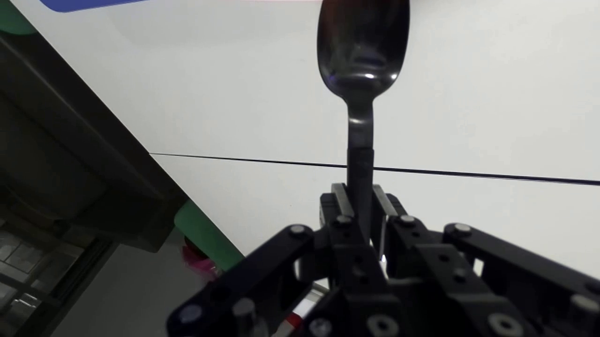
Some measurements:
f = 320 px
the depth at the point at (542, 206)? Around 14.2in
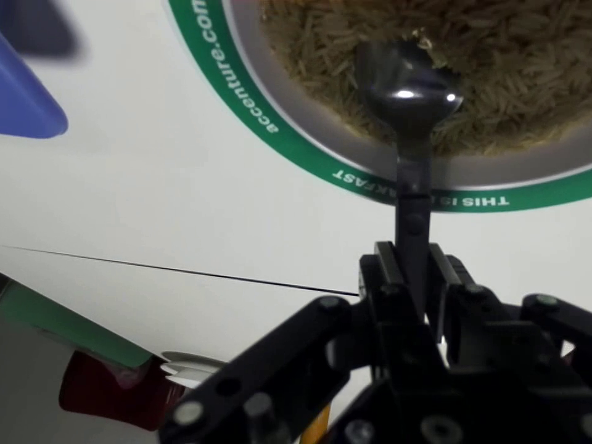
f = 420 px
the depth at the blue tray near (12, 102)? Around 7.2in
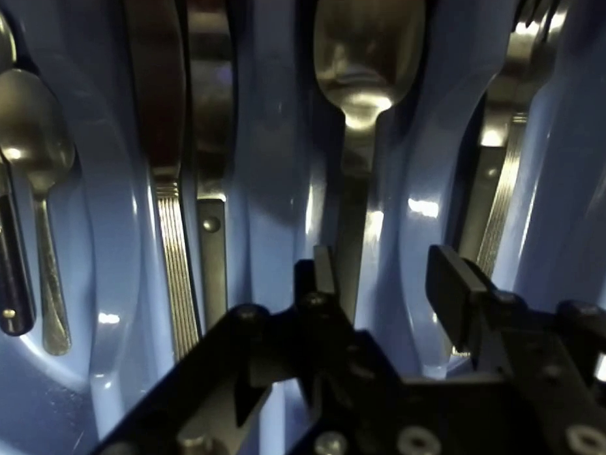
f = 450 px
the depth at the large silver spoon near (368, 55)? Around 6.6in
